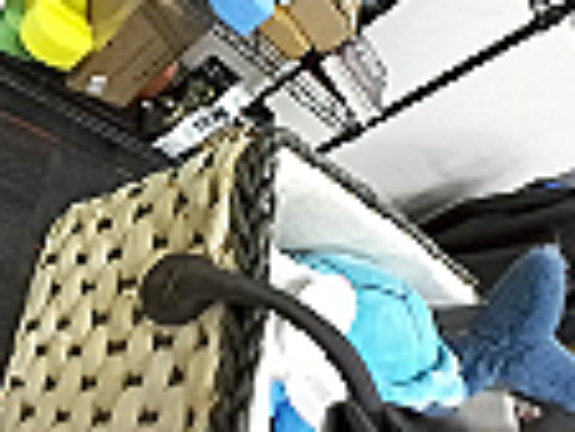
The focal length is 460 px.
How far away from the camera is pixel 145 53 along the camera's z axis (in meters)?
0.952

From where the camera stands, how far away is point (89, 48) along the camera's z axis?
92.6 centimetres

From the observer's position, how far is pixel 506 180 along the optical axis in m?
1.932

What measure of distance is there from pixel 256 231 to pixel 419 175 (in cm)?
178.0

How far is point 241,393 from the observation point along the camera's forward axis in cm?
15.5

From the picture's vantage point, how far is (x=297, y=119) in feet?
4.996

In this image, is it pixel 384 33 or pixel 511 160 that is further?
pixel 511 160

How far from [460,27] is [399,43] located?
0.558ft

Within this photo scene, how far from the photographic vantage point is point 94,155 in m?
0.978

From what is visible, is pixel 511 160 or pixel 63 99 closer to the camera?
pixel 63 99

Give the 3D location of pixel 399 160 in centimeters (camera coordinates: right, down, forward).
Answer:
(43.7, -21.8, 179.4)

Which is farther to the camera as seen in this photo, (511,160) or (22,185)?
(511,160)

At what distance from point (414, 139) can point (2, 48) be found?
51.89 inches

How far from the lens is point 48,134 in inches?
35.84

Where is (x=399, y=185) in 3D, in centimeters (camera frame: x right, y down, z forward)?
(46.7, -12.7, 191.4)

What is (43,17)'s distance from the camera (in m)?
0.880

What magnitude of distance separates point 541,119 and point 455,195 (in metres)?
0.465

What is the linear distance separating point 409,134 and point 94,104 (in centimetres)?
110.0

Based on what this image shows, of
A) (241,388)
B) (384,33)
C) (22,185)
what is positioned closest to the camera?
(241,388)

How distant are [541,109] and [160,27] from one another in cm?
134.7

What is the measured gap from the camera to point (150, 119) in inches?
43.23

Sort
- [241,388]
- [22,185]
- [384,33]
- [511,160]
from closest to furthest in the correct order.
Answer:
[241,388] < [22,185] < [384,33] < [511,160]

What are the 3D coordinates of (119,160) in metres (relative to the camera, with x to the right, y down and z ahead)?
(-0.379, -0.126, 1.027)
